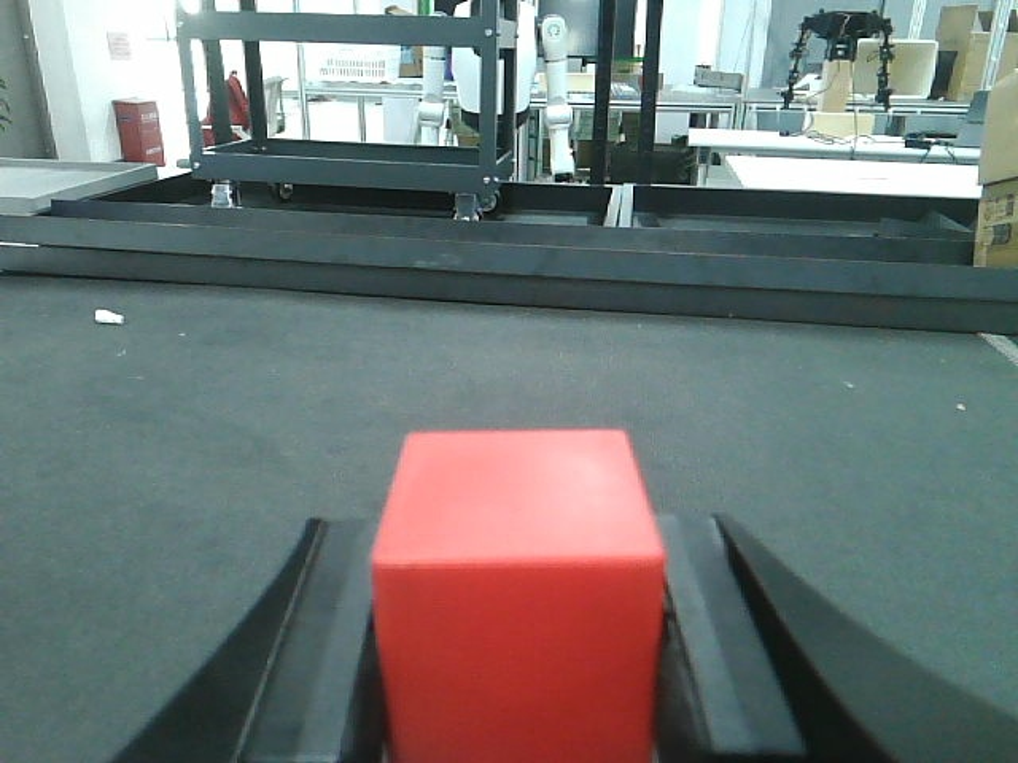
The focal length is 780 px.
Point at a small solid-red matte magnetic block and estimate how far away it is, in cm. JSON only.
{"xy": [517, 596], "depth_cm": 9.8}
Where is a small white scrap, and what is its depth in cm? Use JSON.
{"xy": [108, 318], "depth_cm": 91.1}
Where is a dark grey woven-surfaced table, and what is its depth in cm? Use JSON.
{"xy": [826, 412], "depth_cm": 72.0}
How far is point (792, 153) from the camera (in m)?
2.515
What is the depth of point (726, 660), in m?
0.097
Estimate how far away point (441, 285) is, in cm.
98.6
